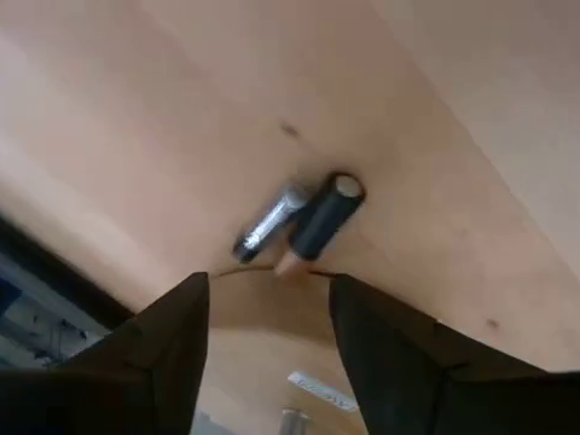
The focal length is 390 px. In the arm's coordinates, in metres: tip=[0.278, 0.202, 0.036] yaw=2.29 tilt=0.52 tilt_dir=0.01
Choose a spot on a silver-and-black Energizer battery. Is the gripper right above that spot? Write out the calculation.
Silver-and-black Energizer battery: at (291, 199)
Where the gripper would land: (308, 211)
Offset right in the picture ~ -0.007 m
Offset up in the picture ~ 0.001 m
Picture right, in the arm's axes = (cos(yaw), sin(yaw)) = (cos(2.29), sin(2.29)) = (-0.659, 0.752)
Picture up, in the arm's axes = (-sin(yaw), cos(yaw)) = (-0.752, -0.659)
Move = offset right * picture right + offset up * picture up = -0.007 * (-0.659, 0.752) + 0.001 * (-0.752, -0.659) = (0.004, -0.006) m
Target = tip + move = (0.278, 0.202) + (0.004, -0.006) = (0.282, 0.196) m
Distance to move = sqrt(0.004**2 + (-0.006)**2) = 0.007 m
Lined up (within 0.02 m)? 0.007 < 0.02, so yes
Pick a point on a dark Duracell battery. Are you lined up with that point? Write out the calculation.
Dark Duracell battery: at (340, 197)
Where the gripper would land: (308, 211)
Offset right in the picture ~ 0.009 m
Offset up in the picture ~ 0.008 m
Picture right, in the arm's axes = (cos(yaw), sin(yaw)) = (cos(2.29), sin(2.29)) = (-0.659, 0.752)
Picture up, in the arm's axes = (-sin(yaw), cos(yaw)) = (-0.752, -0.659)
Move = offset right * picture right + offset up * picture up = 0.009 * (-0.659, 0.752) + 0.008 * (-0.752, -0.659) = (-0.012, 0.001) m
Target = tip + move = (0.278, 0.202) + (-0.012, 0.001) = (0.266, 0.203) m
Distance to move = sqrt((-0.012)**2 + 0.001**2) = 0.012 m
Lined up (within 0.02 m)? 0.012 < 0.02, so yes
